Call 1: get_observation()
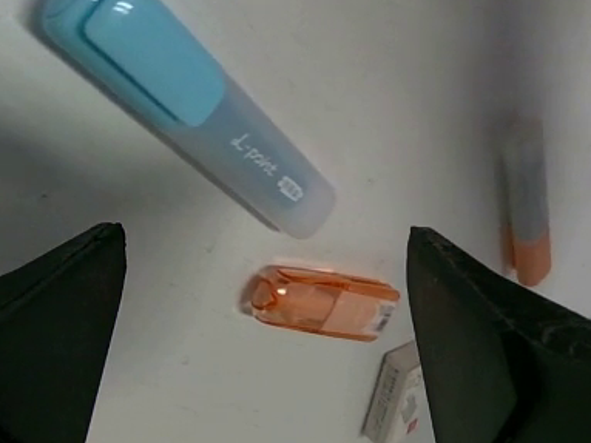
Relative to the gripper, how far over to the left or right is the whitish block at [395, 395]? 6.2 cm right
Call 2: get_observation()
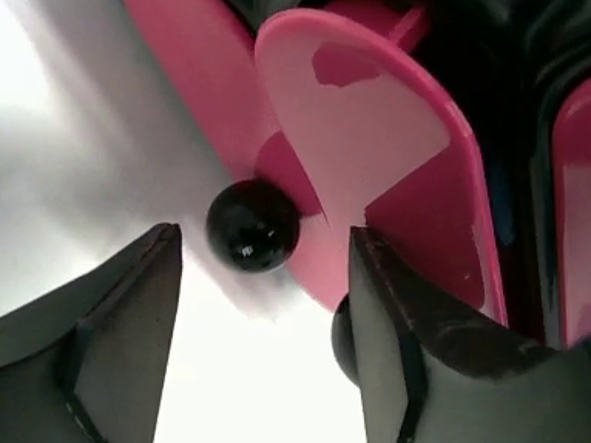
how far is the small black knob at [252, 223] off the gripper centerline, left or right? 0.5 cm left
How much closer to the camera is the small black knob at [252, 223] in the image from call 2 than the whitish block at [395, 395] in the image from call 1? 12.4 cm
